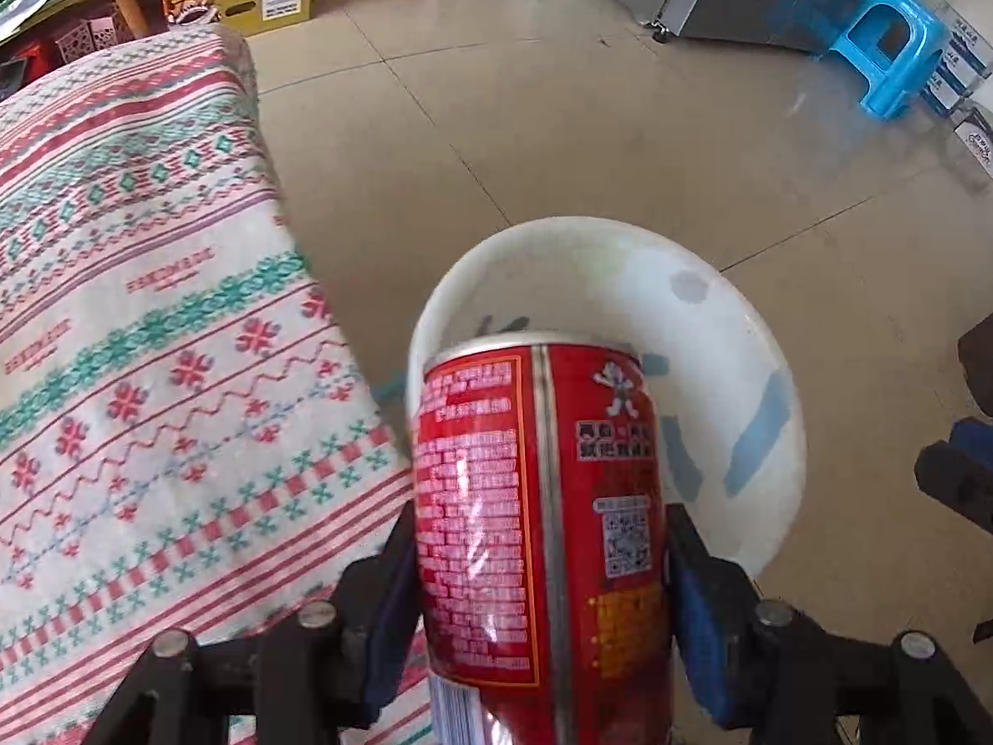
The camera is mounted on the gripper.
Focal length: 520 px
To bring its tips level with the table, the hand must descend 4.5 cm.
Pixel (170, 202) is 0.0 cm above the table.
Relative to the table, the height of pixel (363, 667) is 8.5 cm.
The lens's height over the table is 17.0 cm.
